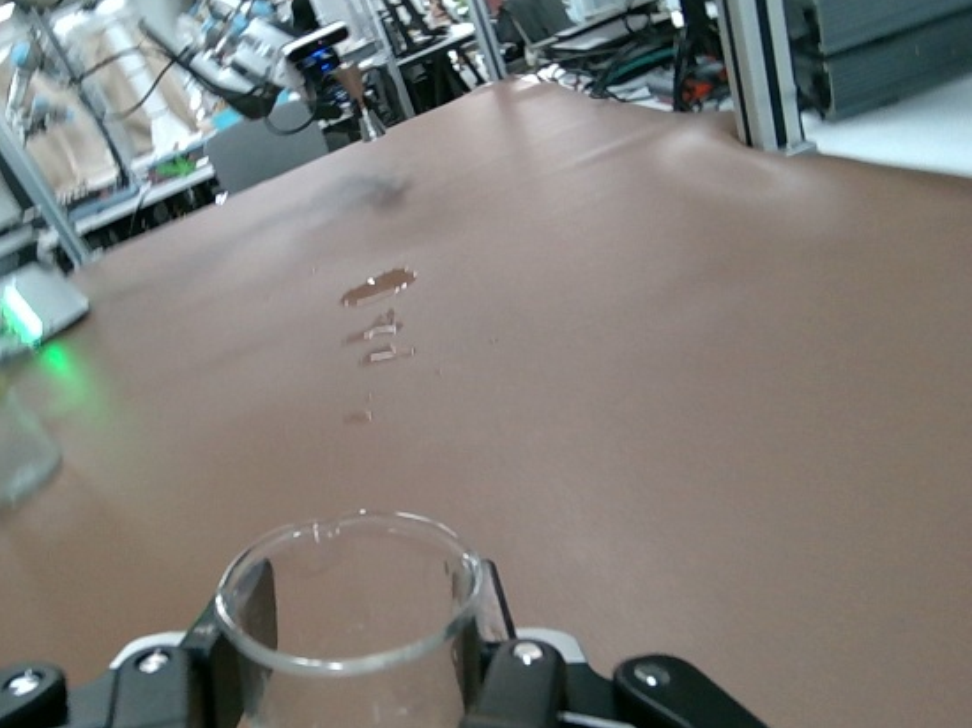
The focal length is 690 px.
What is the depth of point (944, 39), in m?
0.646
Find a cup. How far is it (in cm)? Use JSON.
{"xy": [354, 661], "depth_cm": 11.4}
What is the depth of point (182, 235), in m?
1.518
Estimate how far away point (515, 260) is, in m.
0.658
